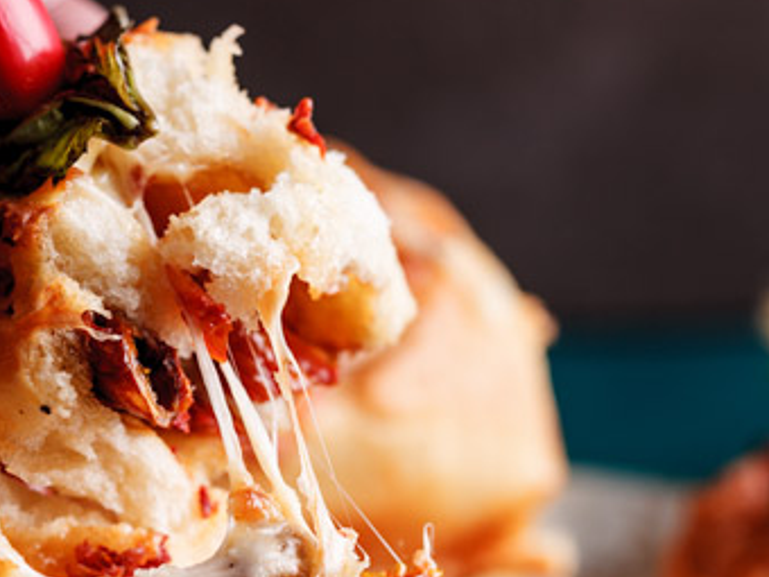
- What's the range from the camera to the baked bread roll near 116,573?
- approximately 251 mm
